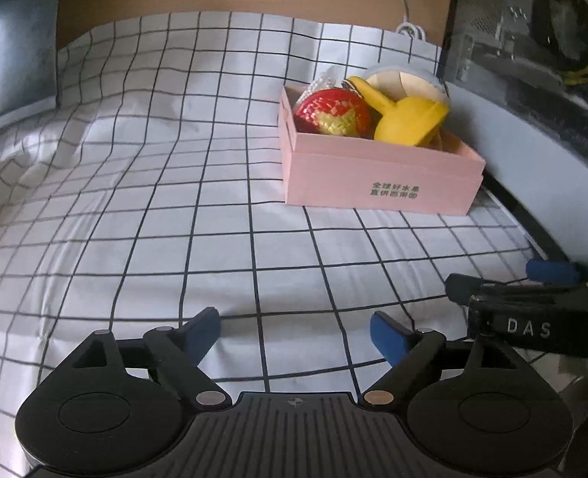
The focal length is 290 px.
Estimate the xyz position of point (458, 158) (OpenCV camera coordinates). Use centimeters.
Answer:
(15.1, -7.5, 22.2)

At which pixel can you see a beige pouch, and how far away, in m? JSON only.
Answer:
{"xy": [404, 80], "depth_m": 0.233}

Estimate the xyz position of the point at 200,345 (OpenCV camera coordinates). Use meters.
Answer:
(-0.041, 0.047, 0.114)

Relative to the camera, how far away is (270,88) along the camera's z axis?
0.362 m

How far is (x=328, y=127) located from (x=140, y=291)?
0.660ft

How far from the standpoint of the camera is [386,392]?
6.0 cm

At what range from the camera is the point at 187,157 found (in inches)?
11.96

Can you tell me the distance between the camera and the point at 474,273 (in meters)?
0.207

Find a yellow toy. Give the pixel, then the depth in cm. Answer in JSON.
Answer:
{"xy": [407, 116], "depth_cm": 21.8}

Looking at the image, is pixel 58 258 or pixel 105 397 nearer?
pixel 105 397

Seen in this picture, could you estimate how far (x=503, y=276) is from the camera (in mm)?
206

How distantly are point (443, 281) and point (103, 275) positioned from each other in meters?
0.255

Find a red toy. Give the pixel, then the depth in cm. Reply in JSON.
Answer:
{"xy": [331, 113], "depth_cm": 23.4}

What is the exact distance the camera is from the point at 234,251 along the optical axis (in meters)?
0.201

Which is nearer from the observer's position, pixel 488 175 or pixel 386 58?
pixel 488 175

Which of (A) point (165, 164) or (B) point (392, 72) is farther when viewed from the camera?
(A) point (165, 164)

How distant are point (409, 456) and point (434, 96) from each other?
0.939 ft

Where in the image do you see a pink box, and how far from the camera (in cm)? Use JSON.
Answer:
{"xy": [377, 177], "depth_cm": 23.2}

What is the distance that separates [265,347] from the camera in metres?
0.148

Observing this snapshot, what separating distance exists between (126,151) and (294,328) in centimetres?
31.5

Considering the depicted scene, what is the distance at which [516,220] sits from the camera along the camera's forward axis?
0.237 meters

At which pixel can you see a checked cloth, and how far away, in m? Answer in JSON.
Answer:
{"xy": [160, 223], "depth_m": 0.216}
